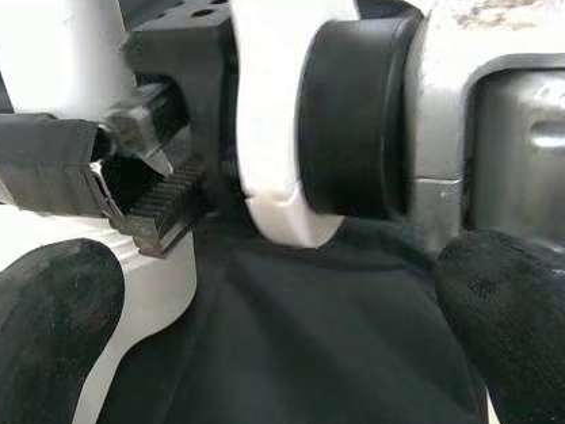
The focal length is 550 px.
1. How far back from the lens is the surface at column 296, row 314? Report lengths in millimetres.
About 195 mm.
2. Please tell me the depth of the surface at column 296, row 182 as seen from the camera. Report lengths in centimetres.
About 10.3 cm.
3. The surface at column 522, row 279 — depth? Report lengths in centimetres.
About 8.4 cm.
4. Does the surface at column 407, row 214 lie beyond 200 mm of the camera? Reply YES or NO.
NO.
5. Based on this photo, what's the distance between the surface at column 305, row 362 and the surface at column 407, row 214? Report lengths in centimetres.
About 9.3 cm.
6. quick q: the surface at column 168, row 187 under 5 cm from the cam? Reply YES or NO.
NO.
